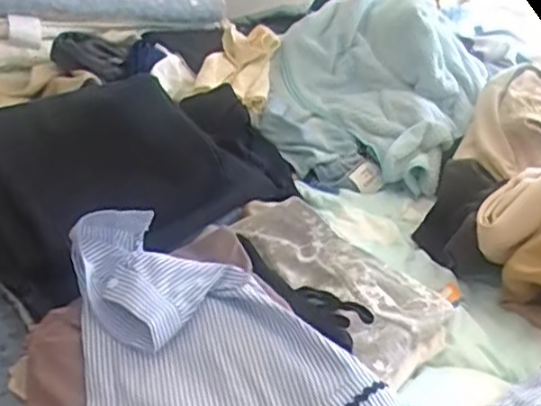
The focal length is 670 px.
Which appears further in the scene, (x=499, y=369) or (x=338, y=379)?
(x=499, y=369)

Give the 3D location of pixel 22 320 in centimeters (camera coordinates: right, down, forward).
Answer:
(-24.4, 11.6, 65.4)

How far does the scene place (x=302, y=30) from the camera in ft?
3.526

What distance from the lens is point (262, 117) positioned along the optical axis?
93.5cm

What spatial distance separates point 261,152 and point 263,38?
0.670ft

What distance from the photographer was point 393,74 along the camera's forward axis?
41.03 inches

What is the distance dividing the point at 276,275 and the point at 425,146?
0.422m

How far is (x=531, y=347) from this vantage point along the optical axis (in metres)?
0.632

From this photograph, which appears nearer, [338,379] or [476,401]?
[338,379]

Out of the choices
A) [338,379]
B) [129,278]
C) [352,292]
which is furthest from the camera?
[352,292]

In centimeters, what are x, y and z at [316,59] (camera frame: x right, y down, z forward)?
(7.2, -22.6, 105.8)

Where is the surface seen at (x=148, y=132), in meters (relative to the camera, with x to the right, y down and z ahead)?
(-0.121, -0.069, 0.656)

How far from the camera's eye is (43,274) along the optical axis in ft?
1.841

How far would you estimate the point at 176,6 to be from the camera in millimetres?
1038

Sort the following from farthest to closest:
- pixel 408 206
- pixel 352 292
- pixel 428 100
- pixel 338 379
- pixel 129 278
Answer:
pixel 428 100 → pixel 408 206 → pixel 352 292 → pixel 129 278 → pixel 338 379

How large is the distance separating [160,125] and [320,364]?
28.8 centimetres

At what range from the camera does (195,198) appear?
24.33 inches

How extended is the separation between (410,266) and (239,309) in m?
0.308

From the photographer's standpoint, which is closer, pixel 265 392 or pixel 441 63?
pixel 265 392

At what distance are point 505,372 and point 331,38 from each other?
62.7 cm

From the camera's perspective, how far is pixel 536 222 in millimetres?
700

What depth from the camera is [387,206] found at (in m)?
0.895

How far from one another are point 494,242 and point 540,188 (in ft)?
0.246
